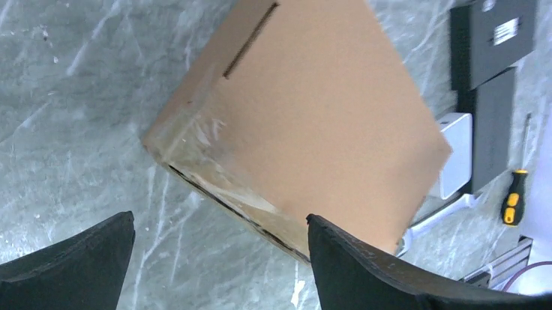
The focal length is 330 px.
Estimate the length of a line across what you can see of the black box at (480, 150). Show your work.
True span ~ 15.6 cm
Opposite edges: (477, 190), (487, 81)
Span in the image = sqrt((487 - 477)**2 + (190 - 81)**2) = 109 px
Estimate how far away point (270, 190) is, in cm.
23.3
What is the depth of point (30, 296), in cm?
7.3
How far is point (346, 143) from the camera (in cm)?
26.1
